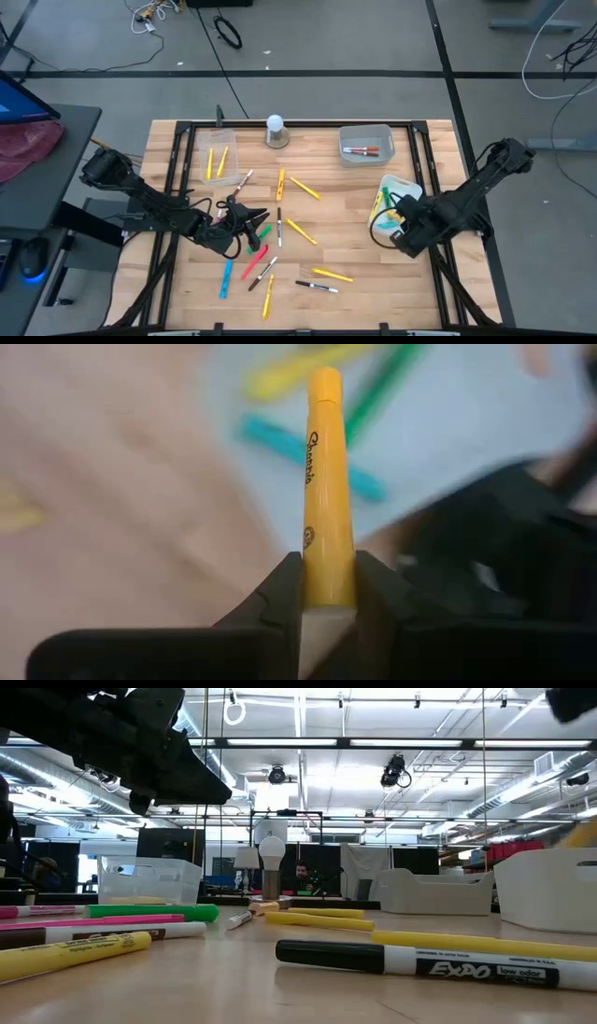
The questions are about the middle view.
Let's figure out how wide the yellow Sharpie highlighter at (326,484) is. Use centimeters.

1.7 cm

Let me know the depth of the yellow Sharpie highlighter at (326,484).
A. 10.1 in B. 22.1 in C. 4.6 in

C

